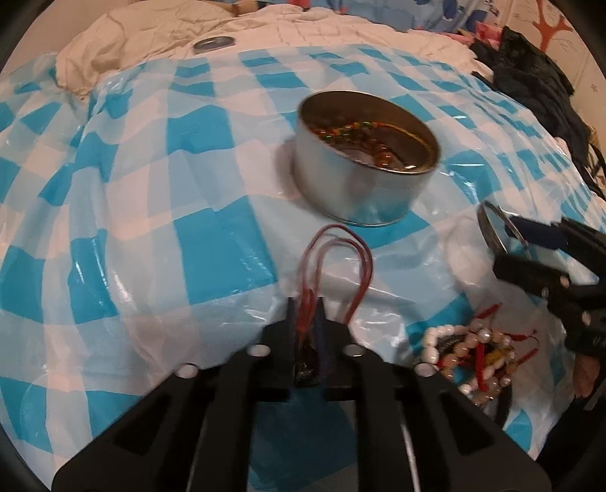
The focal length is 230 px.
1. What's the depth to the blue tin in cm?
I don't see a blue tin.
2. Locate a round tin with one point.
[363, 166]
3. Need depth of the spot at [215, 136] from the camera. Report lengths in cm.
I'd say 16.1 centimeters.
